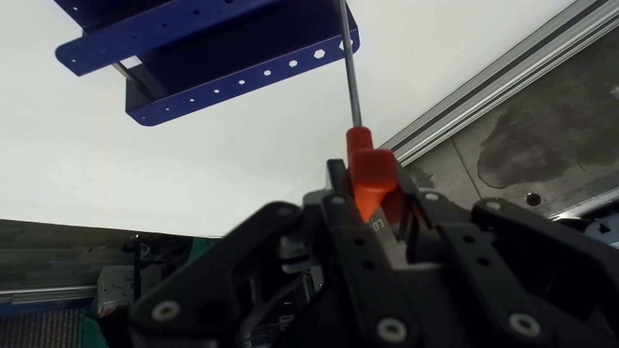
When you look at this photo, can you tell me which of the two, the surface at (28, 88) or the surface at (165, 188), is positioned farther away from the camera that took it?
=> The surface at (165, 188) is further away.
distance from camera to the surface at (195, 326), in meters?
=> The camera is 0.074 m from the surface at (195, 326).
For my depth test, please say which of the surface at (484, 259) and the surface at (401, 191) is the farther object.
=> The surface at (401, 191).
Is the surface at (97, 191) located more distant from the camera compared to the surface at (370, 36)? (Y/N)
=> Y
